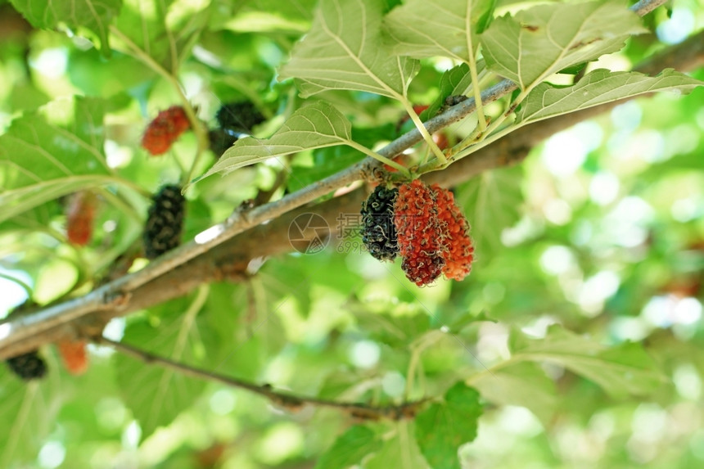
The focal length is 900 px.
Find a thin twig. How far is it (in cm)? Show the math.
Pixel: (268, 388)
Opposite edges: (96, 341), (410, 417)
Apparent size = sqrt((410 - 96)^2 + (417 - 341)^2) = 323 px
Real size: about 11.1 cm
Distance from the camera = focal length * real size / apparent size = 900 * 11.1 / 323 = 30.9 cm
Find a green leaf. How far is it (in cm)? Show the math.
Pixel: (289, 138)
Opposite edges: (200, 178), (346, 119)
Apparent size = sqrt((346 - 200)^2 + (178 - 119)^2) = 157 px
Real size: about 3.9 cm
Distance from the camera = focal length * real size / apparent size = 900 * 3.9 / 157 = 22.4 cm
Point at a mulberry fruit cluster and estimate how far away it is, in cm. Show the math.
Pixel: (418, 232)
Opposite edges: (367, 200), (471, 264)
Apparent size = sqrt((471 - 367)^2 + (264 - 200)^2) = 122 px
Real size: about 3.0 cm
Distance from the camera = focal length * real size / apparent size = 900 * 3.0 / 122 = 22.1 cm
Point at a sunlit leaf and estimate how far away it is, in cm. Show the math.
Pixel: (593, 360)
Opposite edges: (512, 337), (664, 380)
Apparent size = sqrt((664 - 512)^2 + (380 - 337)^2) = 158 px
Real size: about 5.5 cm
Distance from the camera = focal length * real size / apparent size = 900 * 5.5 / 158 = 31.3 cm
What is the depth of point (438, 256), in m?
0.218
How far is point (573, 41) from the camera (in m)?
0.204
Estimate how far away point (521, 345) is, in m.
0.308
